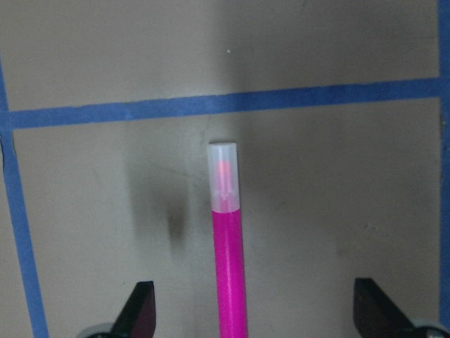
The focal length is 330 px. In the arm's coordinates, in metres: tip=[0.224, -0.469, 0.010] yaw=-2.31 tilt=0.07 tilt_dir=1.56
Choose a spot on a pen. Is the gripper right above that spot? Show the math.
Pen: pixel (231, 275)
Going straight down, the gripper lands at: (251, 267)
Gap right in the picture ≈ -0.011 m
Gap up in the picture ≈ -0.002 m
Picture right, in the arm's axes = (cos(yaw), sin(yaw)) = (cos(-2.31), sin(-2.31)) = (-0.674, -0.739)
Picture up, in the arm's axes = (-sin(yaw), cos(yaw)) = (0.739, -0.674)
Move = gap right × picture right + gap up × picture up = -0.011 × (-0.674, -0.739) + (-0.002) × (0.739, -0.674) = (0.006, 0.009) m
Goal = tip + move = (0.224, -0.469) + (0.006, 0.009) = (0.230, -0.460) m
Length of the move = √(0.006² + 0.009²) = 0.011 m
Lined up (within 0.02 m)? 0.011 < 0.02, so yes
